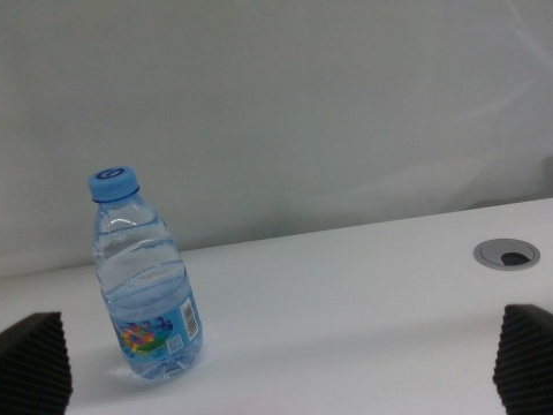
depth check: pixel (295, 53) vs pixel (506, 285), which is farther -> pixel (295, 53)
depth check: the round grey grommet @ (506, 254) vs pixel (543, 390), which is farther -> round grey grommet @ (506, 254)
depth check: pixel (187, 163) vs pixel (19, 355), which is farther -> pixel (187, 163)
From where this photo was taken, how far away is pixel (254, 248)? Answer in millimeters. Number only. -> 579
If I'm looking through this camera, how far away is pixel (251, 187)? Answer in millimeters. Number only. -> 589
